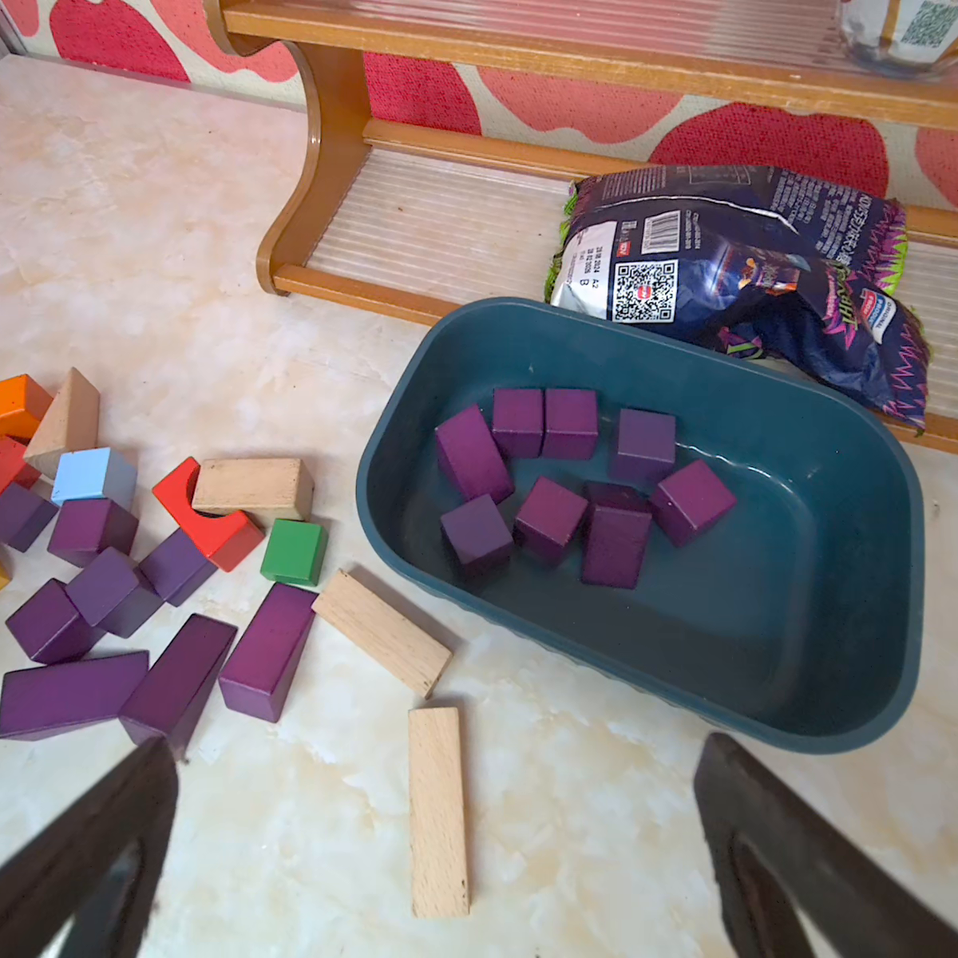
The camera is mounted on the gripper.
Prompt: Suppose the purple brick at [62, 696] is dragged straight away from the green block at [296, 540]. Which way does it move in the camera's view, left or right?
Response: Left.

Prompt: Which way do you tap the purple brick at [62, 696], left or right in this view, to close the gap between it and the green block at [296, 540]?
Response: Right.

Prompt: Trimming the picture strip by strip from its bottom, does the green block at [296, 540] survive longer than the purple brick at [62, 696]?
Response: Yes.

